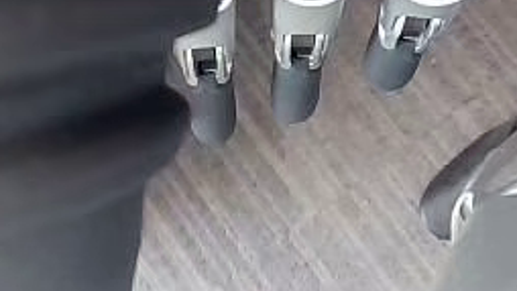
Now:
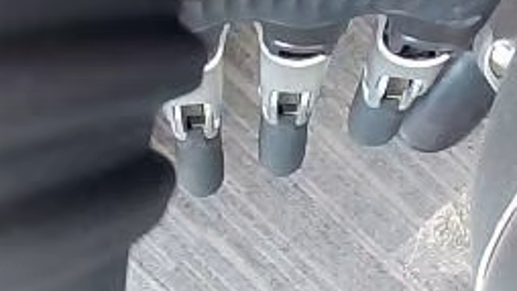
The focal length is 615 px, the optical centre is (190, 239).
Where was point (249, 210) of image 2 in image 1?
[258, 279]
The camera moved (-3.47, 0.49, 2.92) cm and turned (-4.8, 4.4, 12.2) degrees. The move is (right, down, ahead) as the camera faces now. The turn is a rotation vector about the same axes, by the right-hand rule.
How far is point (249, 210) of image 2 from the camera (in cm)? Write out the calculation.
Same point in image 1: (258, 279)
Lens distortion: small
With the camera's turn undone = (258, 279) rotated by (4.8, -4.4, -12.2) degrees = (212, 218)
Shift in x = 212 - 249 = -37 px
Pixels from centre = 212 - 190 = 22 px
Depth = (focal length * move right - pixels from centre * move ahead) / shift = (615 * (-3.47) - 22 * 2.92) / (-37) = (-2134.05 - 64.24) / (-37) = -2198.29 / (-37) = 59.4 cm
